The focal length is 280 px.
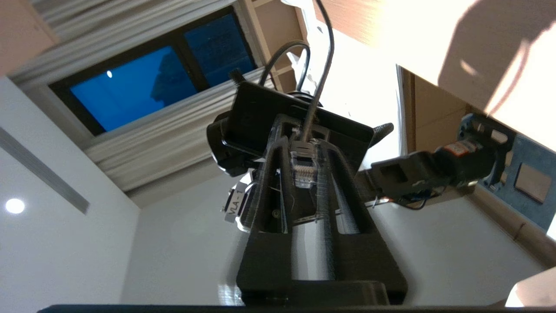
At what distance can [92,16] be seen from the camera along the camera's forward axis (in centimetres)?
231.1

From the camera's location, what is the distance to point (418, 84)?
142.3cm

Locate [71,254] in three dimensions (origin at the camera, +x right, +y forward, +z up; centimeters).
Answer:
(-161.3, 217.8, -75.8)

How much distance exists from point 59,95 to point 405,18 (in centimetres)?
321.8

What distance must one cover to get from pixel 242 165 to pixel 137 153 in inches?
123.57

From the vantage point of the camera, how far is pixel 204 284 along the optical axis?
2266 mm

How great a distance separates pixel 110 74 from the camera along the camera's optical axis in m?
2.71

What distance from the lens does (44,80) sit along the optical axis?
250.7 cm

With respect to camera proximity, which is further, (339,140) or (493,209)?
(493,209)

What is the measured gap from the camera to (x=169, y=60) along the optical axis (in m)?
2.77

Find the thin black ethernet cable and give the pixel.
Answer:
(329, 57)

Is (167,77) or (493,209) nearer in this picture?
(493,209)

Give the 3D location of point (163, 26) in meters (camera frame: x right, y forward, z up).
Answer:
(-1.023, 2.507, 1.180)

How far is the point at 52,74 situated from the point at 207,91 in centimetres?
136.4

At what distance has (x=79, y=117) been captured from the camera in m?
2.85

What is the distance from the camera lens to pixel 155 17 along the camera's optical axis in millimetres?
2449

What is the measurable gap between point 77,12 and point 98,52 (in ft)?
1.09

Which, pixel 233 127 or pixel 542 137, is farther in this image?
pixel 542 137
